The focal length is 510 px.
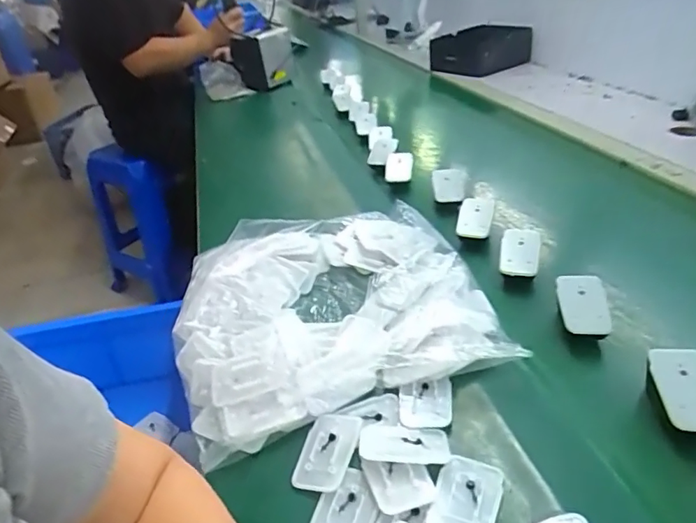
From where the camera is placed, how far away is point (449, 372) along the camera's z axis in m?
0.451

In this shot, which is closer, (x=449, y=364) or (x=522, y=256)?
(x=449, y=364)

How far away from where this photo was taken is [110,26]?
1345 mm

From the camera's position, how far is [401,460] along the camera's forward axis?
1.277 feet

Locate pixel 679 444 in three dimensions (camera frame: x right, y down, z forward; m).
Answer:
(0.248, 0.137, 0.383)

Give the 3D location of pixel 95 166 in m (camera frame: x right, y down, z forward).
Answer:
(-0.755, -0.283, 1.528)

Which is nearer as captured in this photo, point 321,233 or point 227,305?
point 227,305

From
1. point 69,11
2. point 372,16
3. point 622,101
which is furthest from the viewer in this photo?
point 372,16

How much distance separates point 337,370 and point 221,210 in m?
0.815

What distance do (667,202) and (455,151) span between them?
48.7 cm

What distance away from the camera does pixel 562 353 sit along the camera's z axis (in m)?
0.495

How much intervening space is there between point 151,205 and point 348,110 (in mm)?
701

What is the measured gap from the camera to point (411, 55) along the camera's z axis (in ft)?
4.643

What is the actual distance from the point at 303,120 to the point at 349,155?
0.208 m

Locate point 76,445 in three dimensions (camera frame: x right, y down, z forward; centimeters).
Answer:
(-13.4, 9.0, 25.2)

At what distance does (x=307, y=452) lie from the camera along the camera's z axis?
0.414 metres

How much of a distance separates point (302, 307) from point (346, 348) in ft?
0.405

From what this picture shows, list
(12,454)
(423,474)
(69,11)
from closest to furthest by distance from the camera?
(12,454) → (423,474) → (69,11)

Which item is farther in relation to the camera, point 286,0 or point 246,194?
point 286,0

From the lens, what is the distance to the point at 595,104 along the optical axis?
971mm

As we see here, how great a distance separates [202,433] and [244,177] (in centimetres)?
77.1

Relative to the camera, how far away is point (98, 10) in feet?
4.421

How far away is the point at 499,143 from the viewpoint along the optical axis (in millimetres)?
1038
